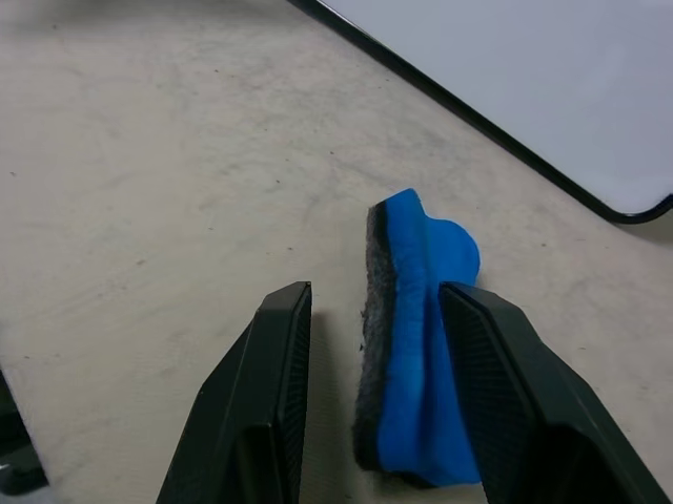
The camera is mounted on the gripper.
Question: In this image, is the spot at pixel 301,396 over 200 mm away from the camera? Reply YES or NO.
Answer: NO.

Question: Estimate depth: the eraser seen at 414,345. No need to be exact. Use a full sentence.
Answer: The eraser seen at 414,345 appears at a camera distance of 94 mm.

Question: What's the distance from my viewpoint to the spot at pixel 286,276? No need to be exact. Use a full sentence.
Answer: The spot at pixel 286,276 is at a depth of 125 mm.

Question: Could you estimate how far the spot at pixel 144,202 is from the camera? No need to be exact. Use a full sentence.
Answer: Along the camera's viewing axis, the spot at pixel 144,202 is 130 mm out.

Question: How far away does the spot at pixel 391,46 sit from the point where this was shot? No need to be exact. Use a full sentence.
Answer: The distance from the camera to the spot at pixel 391,46 is 197 mm.

Question: The spot at pixel 139,119 further away than the spot at pixel 287,290? Reply YES or NO.
Answer: YES.

